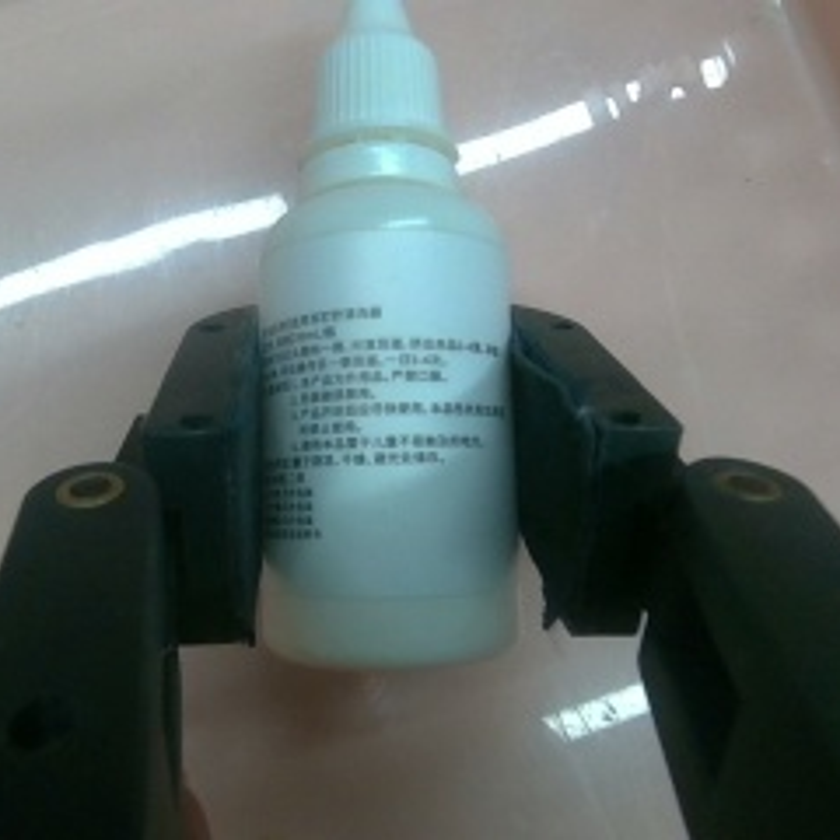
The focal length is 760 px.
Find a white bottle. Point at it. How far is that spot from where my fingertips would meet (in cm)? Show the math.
Where the fingertips would meet: pixel (374, 387), depth: about 10.8 cm
White bottle: pixel (383, 299), depth: about 7.8 cm
Ahead = object depth - fingertip depth = 7.8 - 10.8 = -3.0 cm
Right of the fingertips: about 0.0 cm
Down from the fingertips: about -0.8 cm
Total distance = sqrt(ahead^2 + right^2 + down^2) = sqrt((-3.0)^2 + 0.0^2 + (-0.8)^2) = 3.1 cm
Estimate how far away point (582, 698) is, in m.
0.106
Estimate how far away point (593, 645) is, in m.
0.107
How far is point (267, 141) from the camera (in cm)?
11.2
